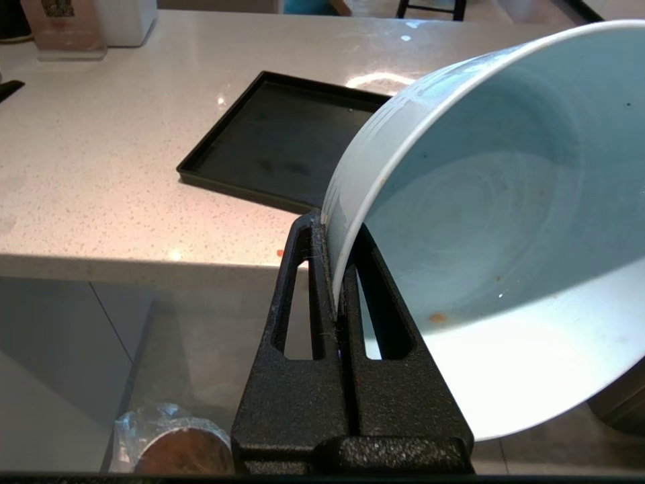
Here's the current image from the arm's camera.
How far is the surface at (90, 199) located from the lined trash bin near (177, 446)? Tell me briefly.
Looks like 55.9 cm.

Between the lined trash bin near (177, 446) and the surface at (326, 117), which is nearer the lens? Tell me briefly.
That would be the surface at (326, 117).

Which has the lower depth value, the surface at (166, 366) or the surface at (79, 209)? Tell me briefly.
The surface at (79, 209) is closer.

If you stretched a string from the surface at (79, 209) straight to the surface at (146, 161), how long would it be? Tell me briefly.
I'd say 9.5 cm.

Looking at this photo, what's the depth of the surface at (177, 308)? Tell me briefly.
126.5 cm or so.

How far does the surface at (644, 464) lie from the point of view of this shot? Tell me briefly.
It's 111.2 cm away.

